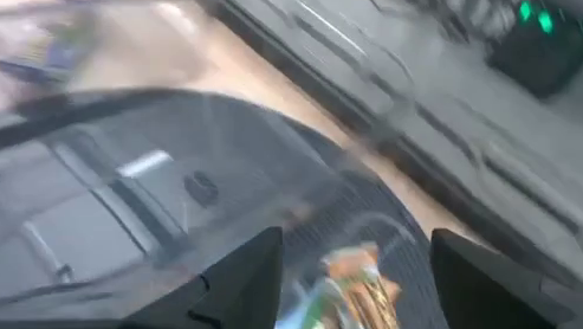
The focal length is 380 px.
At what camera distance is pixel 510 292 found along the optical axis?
0.216 ft

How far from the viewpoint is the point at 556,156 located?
194.0 cm

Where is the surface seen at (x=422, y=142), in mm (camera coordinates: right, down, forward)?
(116, -19, 331)

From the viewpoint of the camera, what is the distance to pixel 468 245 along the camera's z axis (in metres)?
0.089

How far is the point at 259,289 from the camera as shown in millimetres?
79

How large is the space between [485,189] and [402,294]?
0.420 ft

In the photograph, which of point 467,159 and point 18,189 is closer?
point 18,189

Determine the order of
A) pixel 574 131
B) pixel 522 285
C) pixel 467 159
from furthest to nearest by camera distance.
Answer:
pixel 574 131 → pixel 467 159 → pixel 522 285

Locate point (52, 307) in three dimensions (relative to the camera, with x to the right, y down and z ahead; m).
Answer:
(-0.121, 0.073, 0.203)

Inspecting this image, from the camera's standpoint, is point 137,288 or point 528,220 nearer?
point 137,288

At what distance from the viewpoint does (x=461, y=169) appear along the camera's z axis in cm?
31.8

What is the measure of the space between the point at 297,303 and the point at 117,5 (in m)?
0.347

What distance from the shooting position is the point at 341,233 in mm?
268

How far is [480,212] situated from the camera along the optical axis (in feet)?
0.985

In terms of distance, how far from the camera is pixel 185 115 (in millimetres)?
316

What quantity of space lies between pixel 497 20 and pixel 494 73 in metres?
0.502

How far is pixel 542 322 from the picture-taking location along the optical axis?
57 mm

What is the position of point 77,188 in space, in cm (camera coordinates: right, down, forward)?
(-13.4, 1.5, 25.1)

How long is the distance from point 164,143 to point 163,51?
0.118 metres

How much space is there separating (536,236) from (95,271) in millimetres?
311

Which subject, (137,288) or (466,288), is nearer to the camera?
(466,288)

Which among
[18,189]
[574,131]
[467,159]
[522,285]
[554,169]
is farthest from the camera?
[574,131]

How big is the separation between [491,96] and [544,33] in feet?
1.676
